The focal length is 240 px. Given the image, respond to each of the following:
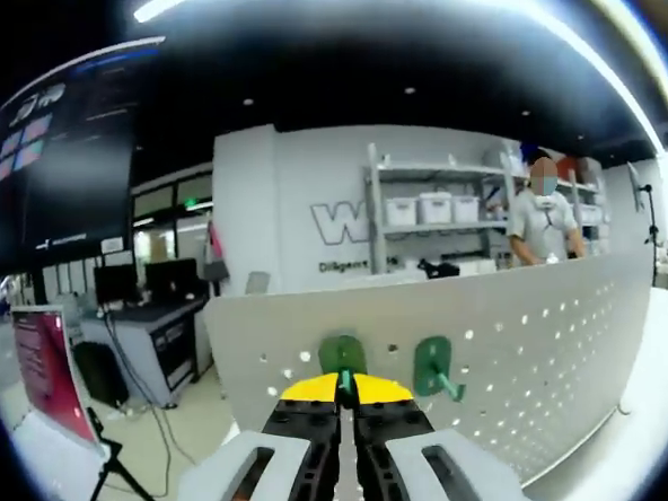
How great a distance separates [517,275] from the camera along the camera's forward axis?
0.413ft

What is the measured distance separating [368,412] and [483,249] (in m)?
3.121

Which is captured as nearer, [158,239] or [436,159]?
[436,159]

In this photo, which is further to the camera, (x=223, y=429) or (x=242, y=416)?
(x=223, y=429)

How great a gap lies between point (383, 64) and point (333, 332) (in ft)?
7.900

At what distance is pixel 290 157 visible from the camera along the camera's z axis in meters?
2.638

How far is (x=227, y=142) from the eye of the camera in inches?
98.26

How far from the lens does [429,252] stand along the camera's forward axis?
258.7cm

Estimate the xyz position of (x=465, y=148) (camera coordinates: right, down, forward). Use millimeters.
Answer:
(1703, -1365, 2608)

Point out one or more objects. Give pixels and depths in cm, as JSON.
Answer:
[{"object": "small green hook", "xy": [342, 354], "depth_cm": 11.7}, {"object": "pegboard", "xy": [519, 359], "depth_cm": 12.7}]

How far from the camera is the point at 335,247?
264.1 centimetres

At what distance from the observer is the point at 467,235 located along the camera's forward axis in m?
2.585

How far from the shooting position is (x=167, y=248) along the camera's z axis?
9.964 feet

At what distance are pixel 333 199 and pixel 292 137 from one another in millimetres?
933

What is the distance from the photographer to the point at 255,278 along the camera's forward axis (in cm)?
203.8

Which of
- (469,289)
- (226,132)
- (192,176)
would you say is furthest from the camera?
(192,176)

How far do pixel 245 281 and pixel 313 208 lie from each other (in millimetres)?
1095

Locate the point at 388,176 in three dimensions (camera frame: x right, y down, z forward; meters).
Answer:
(0.533, -0.732, 2.250)
